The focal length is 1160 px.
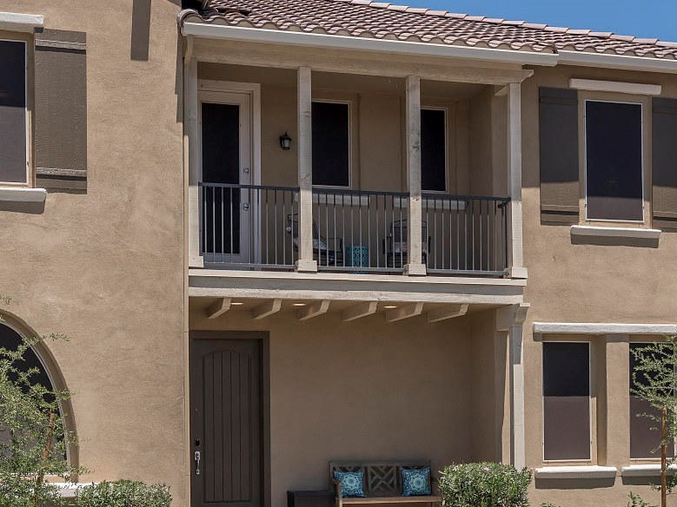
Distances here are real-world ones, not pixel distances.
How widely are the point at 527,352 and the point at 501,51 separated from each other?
4.19 m

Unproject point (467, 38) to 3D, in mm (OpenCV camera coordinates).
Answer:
(1713, -2846, 15569)

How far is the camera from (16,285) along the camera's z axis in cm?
1393

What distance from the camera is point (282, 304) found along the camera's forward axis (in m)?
15.4

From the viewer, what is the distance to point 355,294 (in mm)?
15082

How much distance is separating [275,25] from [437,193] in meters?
3.41

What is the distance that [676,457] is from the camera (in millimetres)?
13377

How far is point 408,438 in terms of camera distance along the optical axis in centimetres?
1671

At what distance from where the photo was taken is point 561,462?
16.4 m

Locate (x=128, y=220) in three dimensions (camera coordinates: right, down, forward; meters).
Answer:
(-2.59, -0.39, 14.38)

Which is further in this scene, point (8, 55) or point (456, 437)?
point (456, 437)

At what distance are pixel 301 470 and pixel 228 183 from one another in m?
4.13

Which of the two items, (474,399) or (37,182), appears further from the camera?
(474,399)

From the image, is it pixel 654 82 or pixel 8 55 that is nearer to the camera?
pixel 8 55

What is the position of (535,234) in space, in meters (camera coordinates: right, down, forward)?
(2.81, -0.26, 16.49)

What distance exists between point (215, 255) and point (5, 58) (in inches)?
145

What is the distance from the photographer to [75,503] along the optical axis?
13.8 m

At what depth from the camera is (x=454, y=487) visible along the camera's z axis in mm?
14740

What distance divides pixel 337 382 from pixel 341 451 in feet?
3.21

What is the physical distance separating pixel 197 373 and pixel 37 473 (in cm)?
534

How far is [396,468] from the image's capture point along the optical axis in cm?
1637
